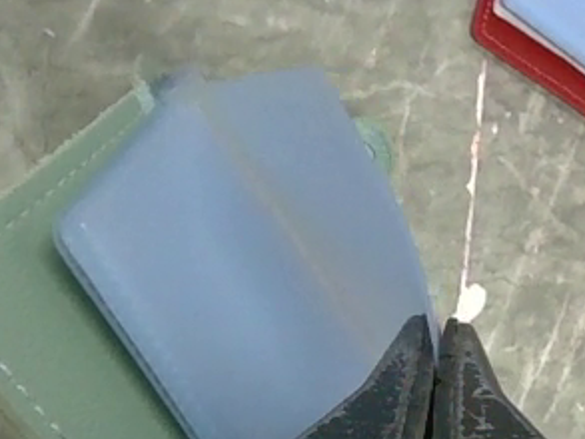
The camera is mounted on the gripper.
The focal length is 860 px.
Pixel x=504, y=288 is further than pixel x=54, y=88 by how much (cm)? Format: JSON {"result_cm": 7.8}
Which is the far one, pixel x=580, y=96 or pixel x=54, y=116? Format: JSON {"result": "pixel x=580, y=96"}
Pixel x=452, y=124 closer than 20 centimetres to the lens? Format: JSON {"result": false}
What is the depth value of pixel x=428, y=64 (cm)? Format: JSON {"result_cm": 30.1}
